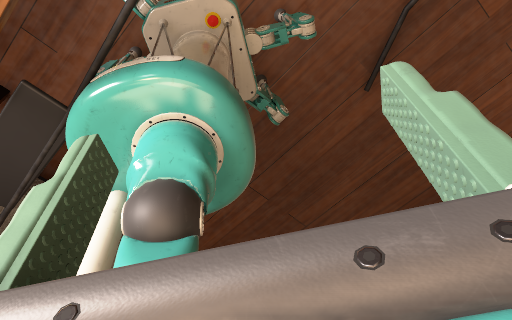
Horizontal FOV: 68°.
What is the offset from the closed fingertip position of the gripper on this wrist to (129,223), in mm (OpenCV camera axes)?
(-171, 104, 382)

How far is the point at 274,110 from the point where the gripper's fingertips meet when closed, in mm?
1213

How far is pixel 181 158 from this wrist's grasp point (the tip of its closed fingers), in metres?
0.48

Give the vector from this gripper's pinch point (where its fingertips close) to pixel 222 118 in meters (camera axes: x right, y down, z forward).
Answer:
(-0.055, -0.060, 0.542)

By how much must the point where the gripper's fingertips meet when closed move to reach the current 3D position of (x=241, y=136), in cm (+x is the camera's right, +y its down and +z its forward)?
(-2.1, -2.9, 57.1)

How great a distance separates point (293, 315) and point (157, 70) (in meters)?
0.65

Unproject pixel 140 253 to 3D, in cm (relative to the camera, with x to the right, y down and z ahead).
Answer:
(-15.0, 12.1, 49.5)

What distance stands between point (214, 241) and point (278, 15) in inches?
48.21

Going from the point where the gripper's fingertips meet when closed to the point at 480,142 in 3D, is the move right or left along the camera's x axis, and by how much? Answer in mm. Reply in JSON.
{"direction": "right", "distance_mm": 61}

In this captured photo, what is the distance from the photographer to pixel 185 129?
66.0cm

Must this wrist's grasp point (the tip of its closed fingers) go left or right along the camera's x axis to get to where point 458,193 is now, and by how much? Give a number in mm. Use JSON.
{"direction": "right", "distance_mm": 56}

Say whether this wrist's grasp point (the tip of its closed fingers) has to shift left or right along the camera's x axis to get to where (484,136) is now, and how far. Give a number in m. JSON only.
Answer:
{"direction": "right", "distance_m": 0.063}

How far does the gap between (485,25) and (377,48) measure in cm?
41.3

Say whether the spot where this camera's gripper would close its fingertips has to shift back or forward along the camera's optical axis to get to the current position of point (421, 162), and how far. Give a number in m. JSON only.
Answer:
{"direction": "back", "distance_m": 0.034}

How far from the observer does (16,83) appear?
1503 mm

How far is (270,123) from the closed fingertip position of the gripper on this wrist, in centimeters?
151.9

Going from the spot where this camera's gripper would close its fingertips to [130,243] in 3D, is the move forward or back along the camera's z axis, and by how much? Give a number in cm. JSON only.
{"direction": "forward", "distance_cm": 36.4}

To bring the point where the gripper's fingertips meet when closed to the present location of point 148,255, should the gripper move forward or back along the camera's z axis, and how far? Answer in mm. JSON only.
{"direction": "forward", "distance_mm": 339}

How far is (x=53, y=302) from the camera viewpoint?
0.219 ft

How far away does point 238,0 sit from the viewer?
53.85 inches
